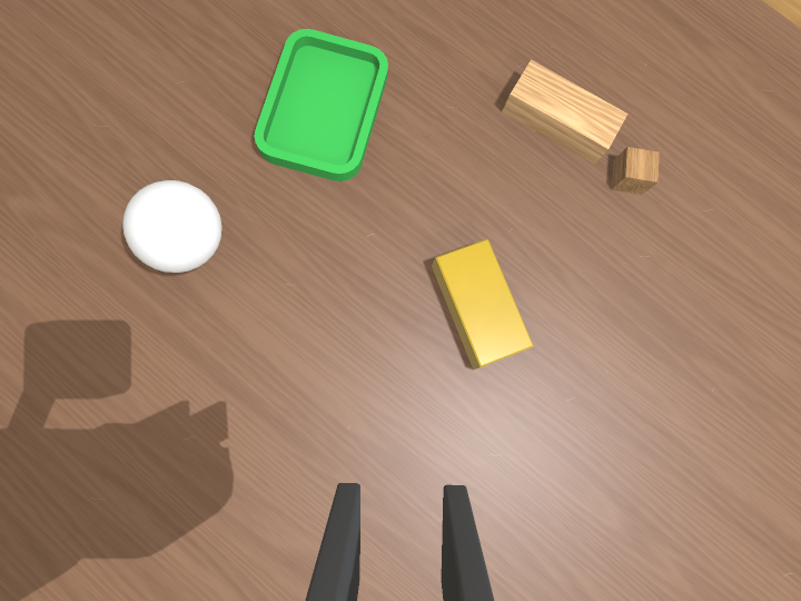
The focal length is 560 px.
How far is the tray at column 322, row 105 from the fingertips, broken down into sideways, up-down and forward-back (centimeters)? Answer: Travel 6.9 centimeters left, 17.2 centimeters up and 37.4 centimeters forward.
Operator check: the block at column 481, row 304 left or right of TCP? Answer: The block at column 481, row 304? right.
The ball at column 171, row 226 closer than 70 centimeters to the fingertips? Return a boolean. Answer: true
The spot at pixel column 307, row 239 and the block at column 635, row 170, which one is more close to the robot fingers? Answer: Nearer: the spot at pixel column 307, row 239
